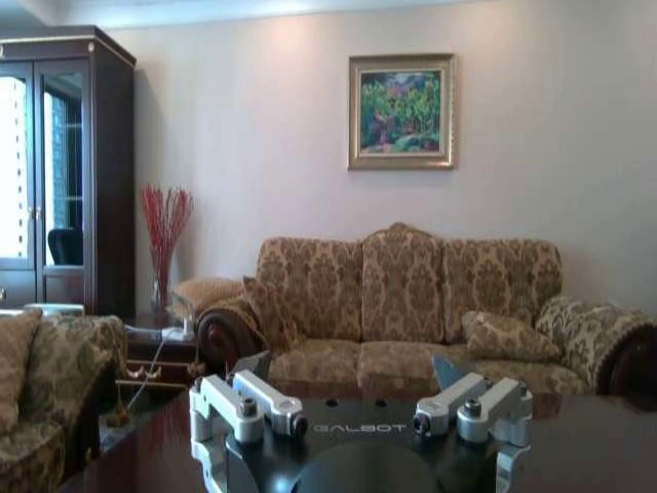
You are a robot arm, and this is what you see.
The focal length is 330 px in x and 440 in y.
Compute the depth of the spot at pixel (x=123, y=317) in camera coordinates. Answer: around 2.53 meters
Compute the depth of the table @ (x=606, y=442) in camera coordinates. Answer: around 0.87 meters
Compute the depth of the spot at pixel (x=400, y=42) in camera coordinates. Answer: around 2.49 meters
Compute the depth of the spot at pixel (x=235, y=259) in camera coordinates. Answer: around 2.65 meters
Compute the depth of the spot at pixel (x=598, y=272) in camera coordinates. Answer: around 2.33 meters
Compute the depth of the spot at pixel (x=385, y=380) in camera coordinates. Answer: around 1.56 meters
